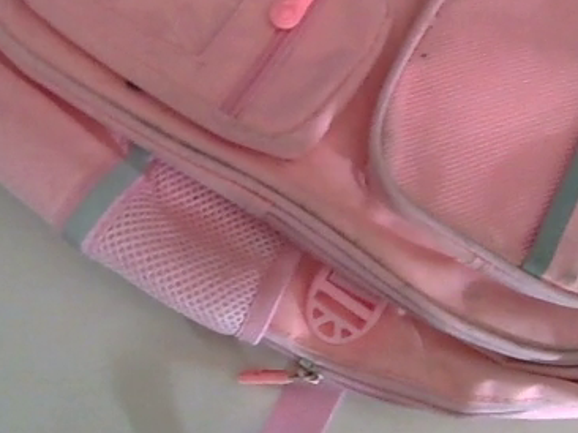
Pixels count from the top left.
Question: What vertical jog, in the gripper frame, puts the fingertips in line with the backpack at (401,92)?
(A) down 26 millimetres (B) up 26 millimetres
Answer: (A)

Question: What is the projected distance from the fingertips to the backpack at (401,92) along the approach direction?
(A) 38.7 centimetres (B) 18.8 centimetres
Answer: (B)

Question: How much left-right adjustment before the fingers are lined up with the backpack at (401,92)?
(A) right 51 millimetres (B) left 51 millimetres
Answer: (A)

